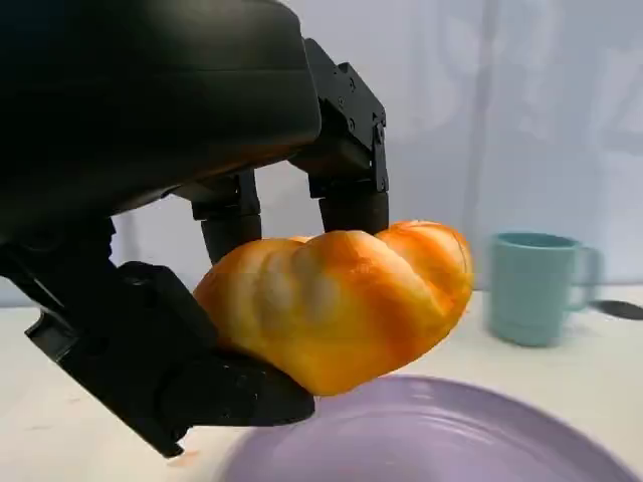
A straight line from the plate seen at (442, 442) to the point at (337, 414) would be 6.5 centimetres long.
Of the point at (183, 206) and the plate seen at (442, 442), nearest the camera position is the plate seen at (442, 442).
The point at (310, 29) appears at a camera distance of 40.7 centimetres.
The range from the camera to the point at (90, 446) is 23.6 centimetres.
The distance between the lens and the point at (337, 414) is 25.0 centimetres.
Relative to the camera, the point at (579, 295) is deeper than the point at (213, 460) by 17.1 centimetres.
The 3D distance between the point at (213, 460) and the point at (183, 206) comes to 29.3 centimetres.
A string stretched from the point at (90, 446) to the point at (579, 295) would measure 43.4 centimetres.
